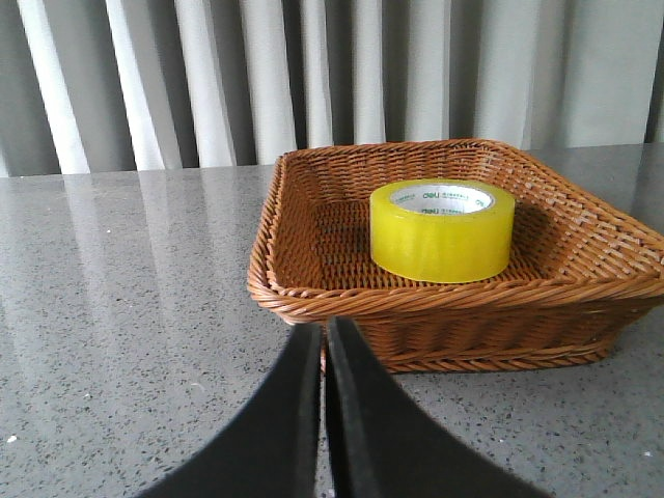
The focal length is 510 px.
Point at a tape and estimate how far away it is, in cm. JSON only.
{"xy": [441, 230], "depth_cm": 35.7}
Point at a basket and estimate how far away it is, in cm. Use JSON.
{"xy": [552, 329], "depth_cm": 27.4}
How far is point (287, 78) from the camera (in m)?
0.740
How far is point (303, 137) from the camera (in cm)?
78.5
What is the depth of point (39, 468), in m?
0.251
